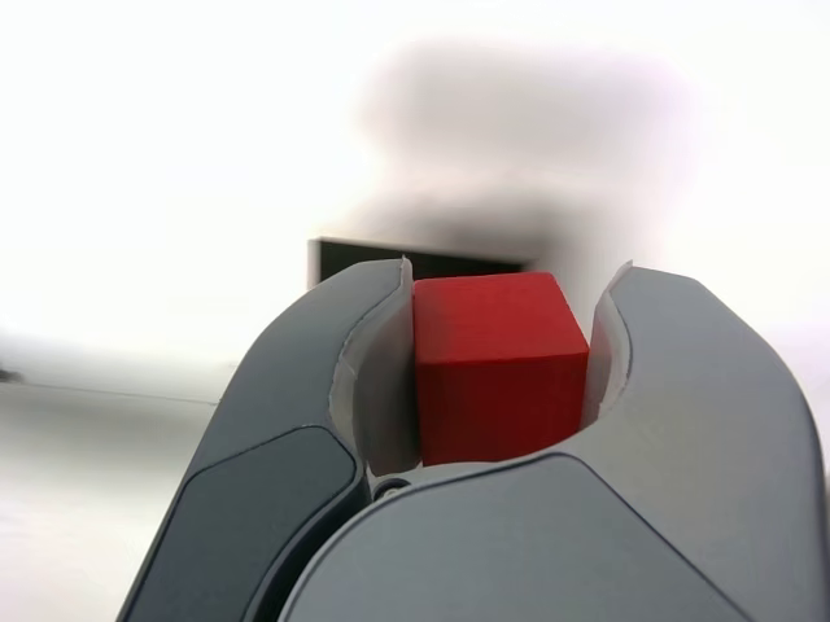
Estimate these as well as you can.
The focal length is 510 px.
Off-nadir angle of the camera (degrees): 34
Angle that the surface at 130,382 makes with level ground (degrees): 0
